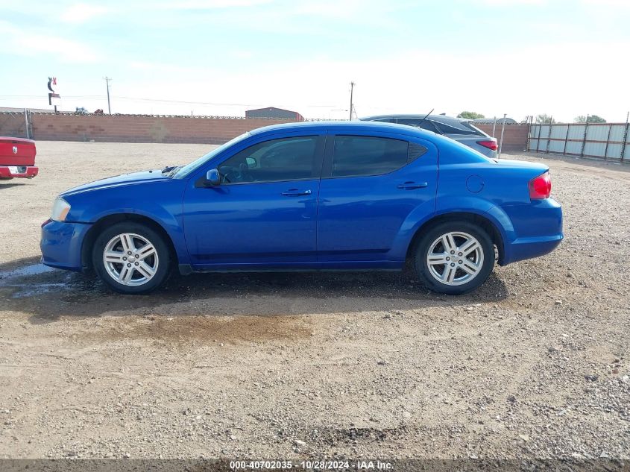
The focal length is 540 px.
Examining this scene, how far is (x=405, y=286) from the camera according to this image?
18.4 feet

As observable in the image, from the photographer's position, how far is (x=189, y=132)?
41.0m

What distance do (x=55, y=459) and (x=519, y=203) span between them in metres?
4.38

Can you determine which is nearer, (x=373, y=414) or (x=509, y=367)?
(x=373, y=414)

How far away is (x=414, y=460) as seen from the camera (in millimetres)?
2789

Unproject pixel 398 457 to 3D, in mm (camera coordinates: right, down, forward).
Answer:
(437, 1159, 2814)

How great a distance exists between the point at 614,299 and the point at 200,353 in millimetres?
3992

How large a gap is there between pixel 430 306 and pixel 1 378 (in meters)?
3.51

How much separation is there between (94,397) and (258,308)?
1851 millimetres

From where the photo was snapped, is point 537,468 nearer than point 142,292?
Yes

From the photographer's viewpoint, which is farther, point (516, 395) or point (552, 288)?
point (552, 288)

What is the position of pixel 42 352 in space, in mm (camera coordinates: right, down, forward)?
(-2043, 871, 4027)

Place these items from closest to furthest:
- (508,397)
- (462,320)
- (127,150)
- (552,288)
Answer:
(508,397)
(462,320)
(552,288)
(127,150)

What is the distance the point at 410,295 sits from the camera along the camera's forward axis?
534 centimetres

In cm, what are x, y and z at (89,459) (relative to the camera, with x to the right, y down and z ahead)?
(-116, 115, 277)

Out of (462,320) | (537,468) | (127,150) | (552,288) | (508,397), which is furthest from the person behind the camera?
(127,150)

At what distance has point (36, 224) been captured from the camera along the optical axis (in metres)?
8.62

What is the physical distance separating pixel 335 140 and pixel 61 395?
3271mm

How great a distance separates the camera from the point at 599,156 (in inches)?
1159

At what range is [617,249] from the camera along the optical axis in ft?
23.5

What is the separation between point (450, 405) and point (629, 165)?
2762cm

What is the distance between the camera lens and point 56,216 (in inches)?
210

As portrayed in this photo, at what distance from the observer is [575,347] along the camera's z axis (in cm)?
416
